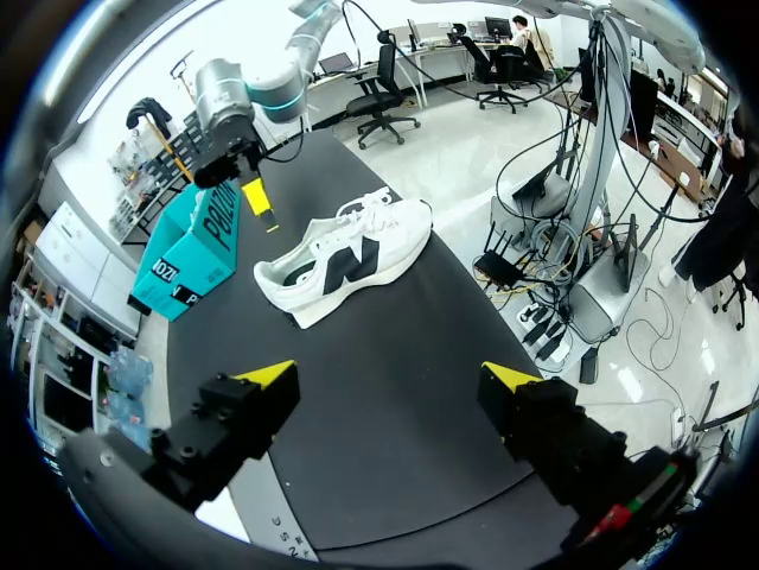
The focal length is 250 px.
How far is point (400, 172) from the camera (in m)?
1.841
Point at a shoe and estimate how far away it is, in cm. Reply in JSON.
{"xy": [357, 249], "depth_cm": 35.1}
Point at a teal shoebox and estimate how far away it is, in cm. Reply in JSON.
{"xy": [191, 254], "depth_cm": 41.8}
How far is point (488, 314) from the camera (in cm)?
32.2
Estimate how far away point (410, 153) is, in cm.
196.7
